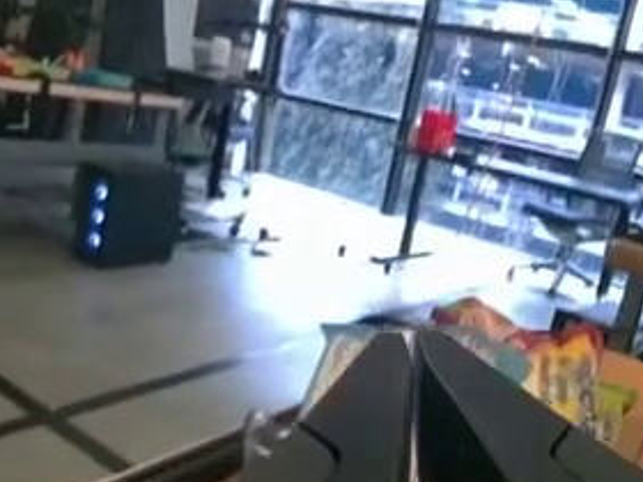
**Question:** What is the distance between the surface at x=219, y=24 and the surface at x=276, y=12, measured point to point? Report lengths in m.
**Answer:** 1.52 metres

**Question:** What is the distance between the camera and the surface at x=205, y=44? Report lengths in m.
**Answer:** 4.23 metres

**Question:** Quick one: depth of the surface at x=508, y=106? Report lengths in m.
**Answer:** 4.95 metres

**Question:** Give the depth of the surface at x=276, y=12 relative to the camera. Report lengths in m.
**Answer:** 5.64 metres

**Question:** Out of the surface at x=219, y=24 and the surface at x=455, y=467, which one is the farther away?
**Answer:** The surface at x=219, y=24

